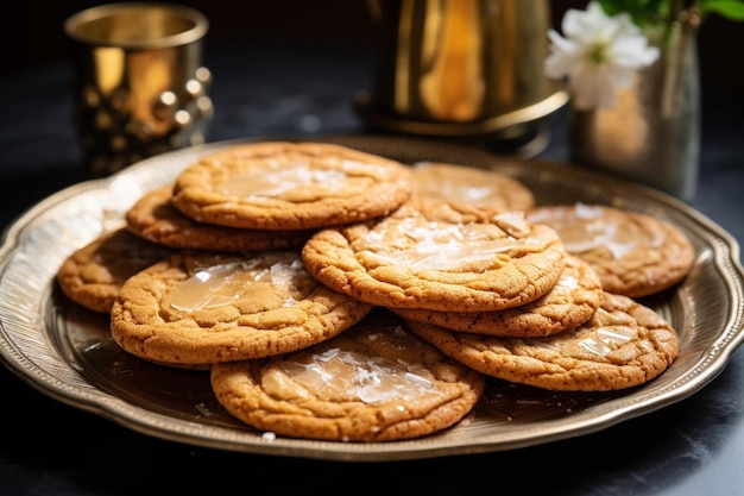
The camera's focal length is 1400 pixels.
How far from the camera would you say the cookie at <352, 388> is? I need it in inches. Digits only.
=> 18.3
Quick sanity check: the stack of cookie at <376, 289> more than 8 in out from the camera? (Y/N)
=> Y
From where this photo was taken, how far away is the spot at <714, 353>? I need it in inches. Digits only.
=> 19.2
Give the depth of the spot at <496, 401> relative to the camera. I need it in inches. Digits only.
=> 18.9
Tell me how far into the scene the spot at <25, 150> sits, measured from the camera. I need it in inches. Digits only.
=> 28.3
